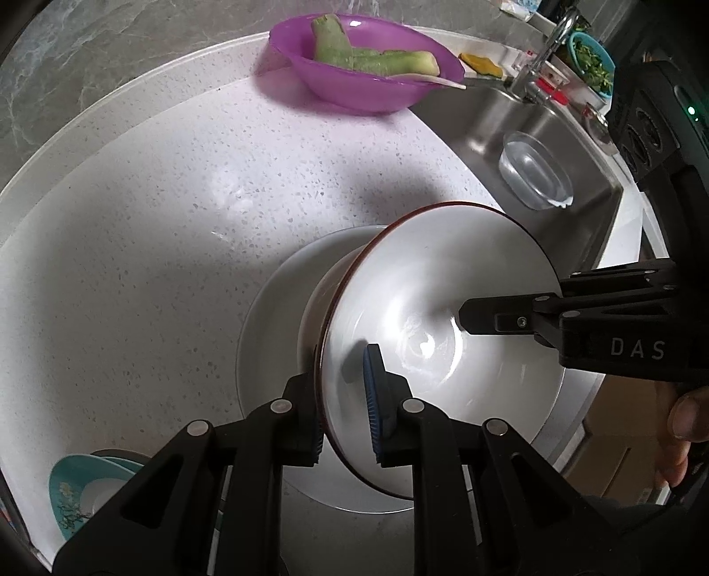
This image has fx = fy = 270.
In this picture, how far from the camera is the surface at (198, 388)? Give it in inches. Maybe 6.8 inches.
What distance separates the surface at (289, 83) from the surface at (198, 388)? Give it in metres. Just about 0.385 metres.
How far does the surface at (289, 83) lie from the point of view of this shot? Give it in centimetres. I'd say 28.7 centimetres.
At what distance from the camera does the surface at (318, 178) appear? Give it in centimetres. Approximately 24.1 centimetres.
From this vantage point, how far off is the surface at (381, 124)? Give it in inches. 11.2 inches or so.
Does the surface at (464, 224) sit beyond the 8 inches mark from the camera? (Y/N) N.
